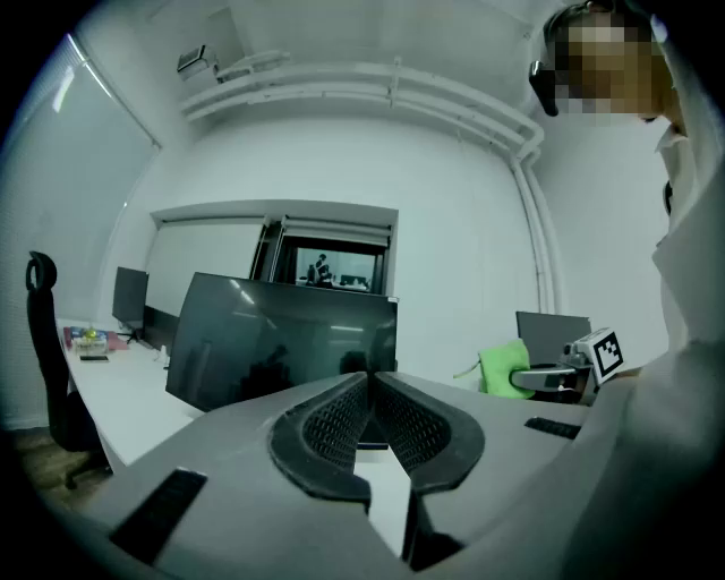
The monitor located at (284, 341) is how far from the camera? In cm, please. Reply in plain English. The monitor located at (284, 341) sits 36.7 cm from the camera.
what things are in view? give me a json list ["monitors", "desk", "office chair", "green cloth", "gripper fingers", "person", "window", "white pipes", "black and white square marker"]
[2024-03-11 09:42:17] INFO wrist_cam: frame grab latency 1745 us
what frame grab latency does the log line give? 1745 us
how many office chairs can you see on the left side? there's one office chair on the left.
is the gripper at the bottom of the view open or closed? it looks closed, with the fingertips touching or nearly so.
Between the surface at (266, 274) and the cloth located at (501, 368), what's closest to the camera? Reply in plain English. Of the two, the surface at (266, 274) and the cloth located at (501, 368), the one nearest the camera is the cloth located at (501, 368).
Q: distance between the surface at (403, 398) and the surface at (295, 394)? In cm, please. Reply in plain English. Straight-line distance, the surface at (403, 398) to the surface at (295, 394): 5.6 cm.
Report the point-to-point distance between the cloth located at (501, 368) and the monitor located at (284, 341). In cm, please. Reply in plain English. Measured in 3D, the distance from the cloth located at (501, 368) to the monitor located at (284, 341) is 43.7 cm.
